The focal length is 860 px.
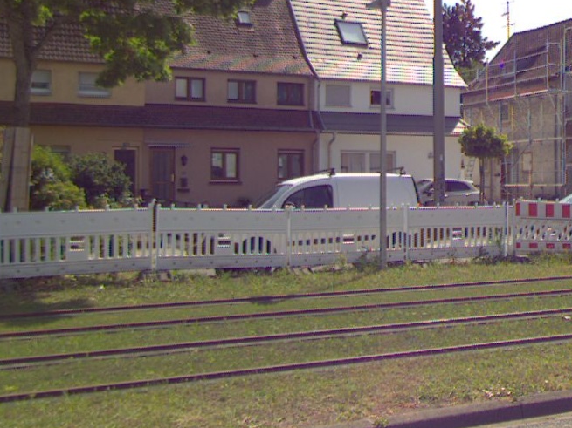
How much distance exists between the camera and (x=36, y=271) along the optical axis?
14.1 m

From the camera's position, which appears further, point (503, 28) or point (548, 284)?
point (503, 28)

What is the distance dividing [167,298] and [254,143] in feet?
72.8

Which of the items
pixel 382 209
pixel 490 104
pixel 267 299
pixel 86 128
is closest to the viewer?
pixel 267 299

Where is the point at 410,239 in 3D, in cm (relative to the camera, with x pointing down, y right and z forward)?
(45, 229, 1584)

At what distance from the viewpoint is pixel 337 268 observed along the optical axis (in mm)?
14071

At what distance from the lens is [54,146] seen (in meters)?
31.8

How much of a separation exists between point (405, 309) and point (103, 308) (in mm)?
3687

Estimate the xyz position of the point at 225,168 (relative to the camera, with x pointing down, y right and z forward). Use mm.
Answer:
(-1681, -2151, 33712)

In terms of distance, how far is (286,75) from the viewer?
3398 centimetres

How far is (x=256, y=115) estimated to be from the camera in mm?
33202

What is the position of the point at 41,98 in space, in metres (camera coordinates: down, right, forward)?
(-3.80, -8.03, 31.44)

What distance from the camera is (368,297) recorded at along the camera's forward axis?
11541 mm

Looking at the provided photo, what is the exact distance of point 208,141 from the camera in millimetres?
33336

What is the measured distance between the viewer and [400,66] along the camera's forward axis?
35.7m

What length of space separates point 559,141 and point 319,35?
38.9ft

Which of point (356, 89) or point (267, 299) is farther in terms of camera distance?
point (356, 89)

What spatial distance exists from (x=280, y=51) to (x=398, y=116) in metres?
5.33

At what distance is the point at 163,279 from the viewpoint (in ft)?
43.2

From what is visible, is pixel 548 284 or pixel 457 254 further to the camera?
pixel 457 254

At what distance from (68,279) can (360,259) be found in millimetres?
4501

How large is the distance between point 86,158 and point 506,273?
1795 centimetres

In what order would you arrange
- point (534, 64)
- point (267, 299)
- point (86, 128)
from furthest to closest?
point (534, 64) > point (86, 128) > point (267, 299)
